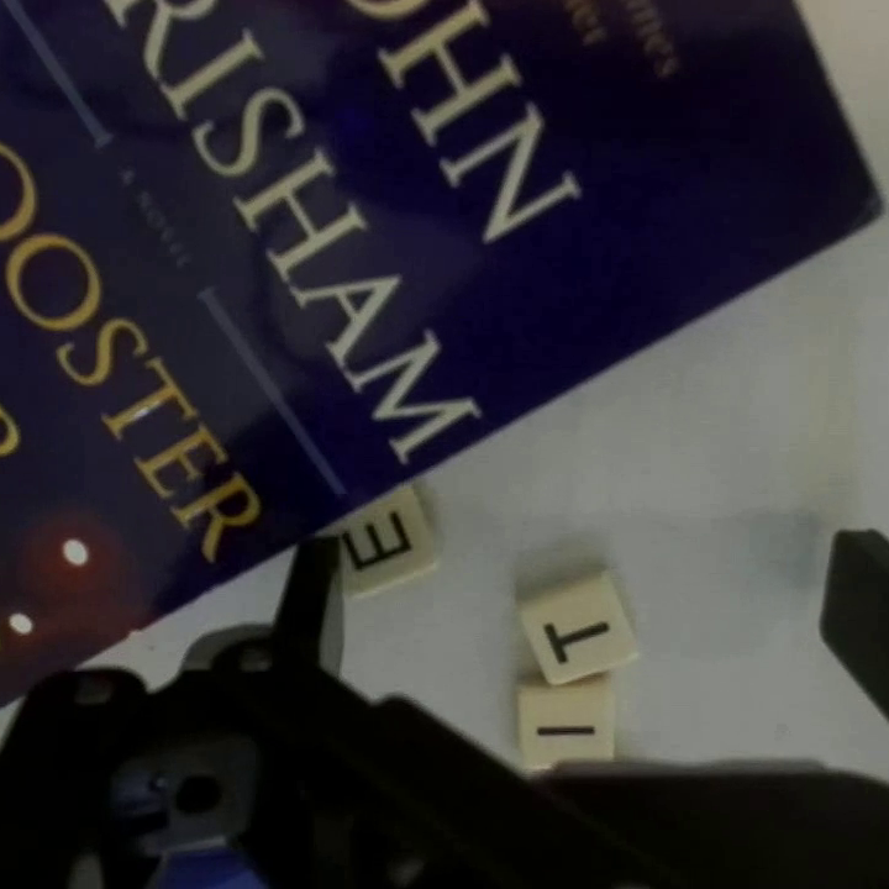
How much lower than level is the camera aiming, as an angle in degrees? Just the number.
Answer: 72
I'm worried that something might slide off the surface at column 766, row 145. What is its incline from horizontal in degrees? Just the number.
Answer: 1
